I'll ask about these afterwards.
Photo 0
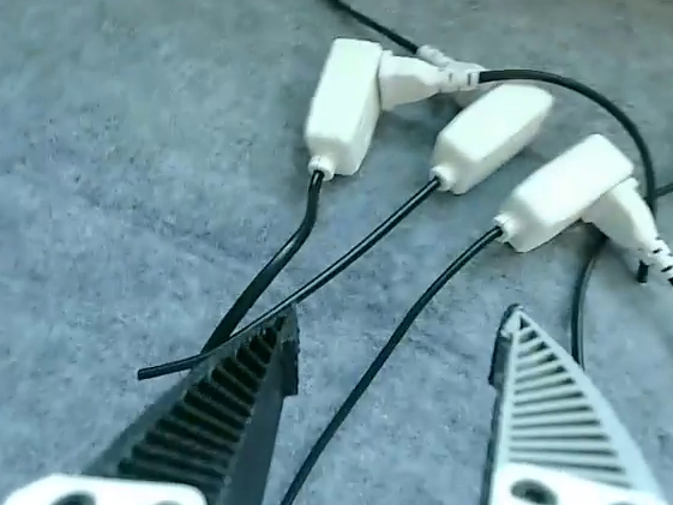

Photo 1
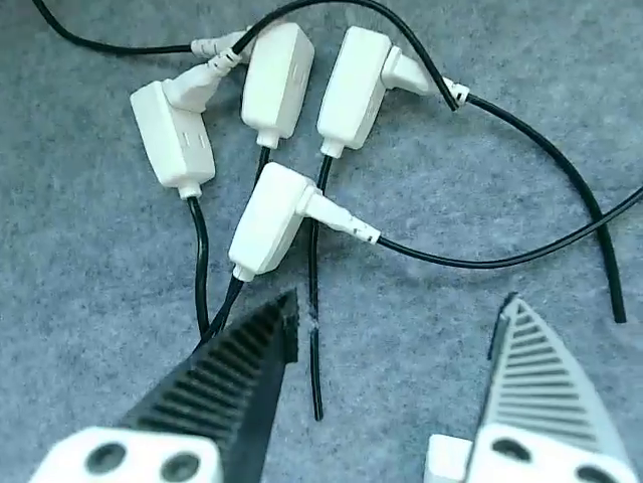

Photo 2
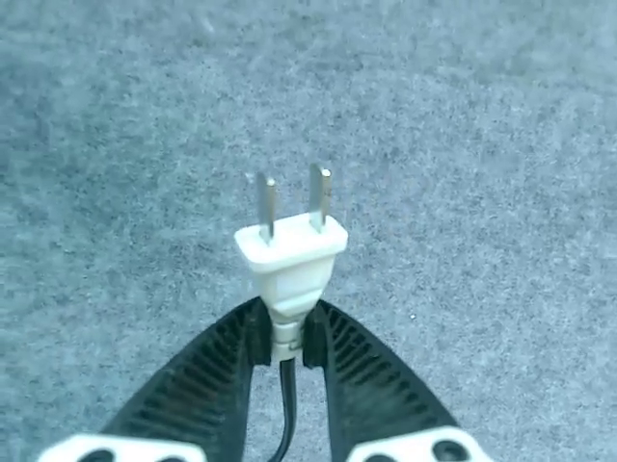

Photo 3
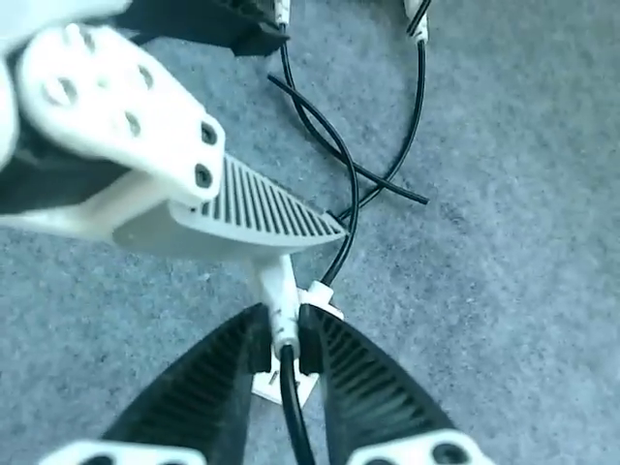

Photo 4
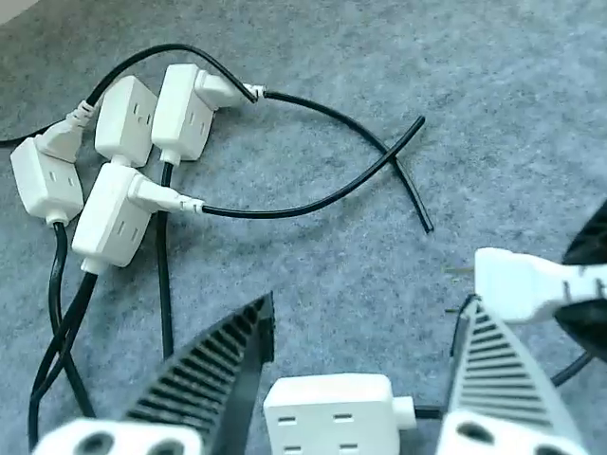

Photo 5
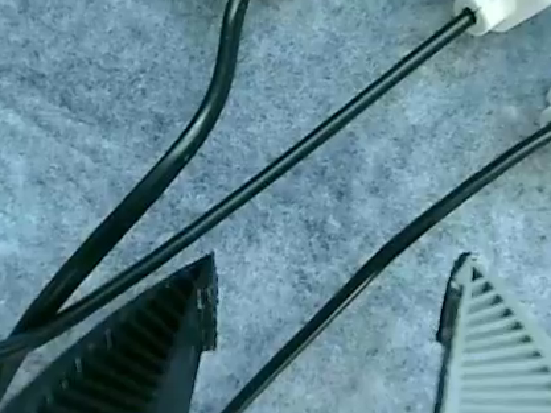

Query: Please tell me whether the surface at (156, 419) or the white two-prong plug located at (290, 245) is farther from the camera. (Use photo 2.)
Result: the white two-prong plug located at (290, 245)
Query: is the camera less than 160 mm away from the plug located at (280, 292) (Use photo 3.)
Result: yes
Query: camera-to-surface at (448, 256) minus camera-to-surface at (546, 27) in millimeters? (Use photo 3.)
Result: -36 mm
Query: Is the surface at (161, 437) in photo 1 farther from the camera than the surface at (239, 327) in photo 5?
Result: no
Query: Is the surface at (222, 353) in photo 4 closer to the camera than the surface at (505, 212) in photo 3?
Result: yes
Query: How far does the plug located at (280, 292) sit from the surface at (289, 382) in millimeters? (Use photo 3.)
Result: 25 mm
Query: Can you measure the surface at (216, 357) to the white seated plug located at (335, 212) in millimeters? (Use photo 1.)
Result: 114 mm
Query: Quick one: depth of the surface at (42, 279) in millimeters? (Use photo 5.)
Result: 134 mm
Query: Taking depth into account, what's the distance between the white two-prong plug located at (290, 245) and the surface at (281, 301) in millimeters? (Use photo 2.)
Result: 18 mm
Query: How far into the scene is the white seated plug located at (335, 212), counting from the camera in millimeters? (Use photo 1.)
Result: 202 mm
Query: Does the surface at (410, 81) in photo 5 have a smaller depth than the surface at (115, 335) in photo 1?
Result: yes
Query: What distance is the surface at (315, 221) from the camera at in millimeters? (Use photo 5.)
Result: 139 mm
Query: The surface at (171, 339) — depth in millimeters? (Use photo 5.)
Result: 105 mm
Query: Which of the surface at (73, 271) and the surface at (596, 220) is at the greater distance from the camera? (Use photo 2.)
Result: the surface at (596, 220)
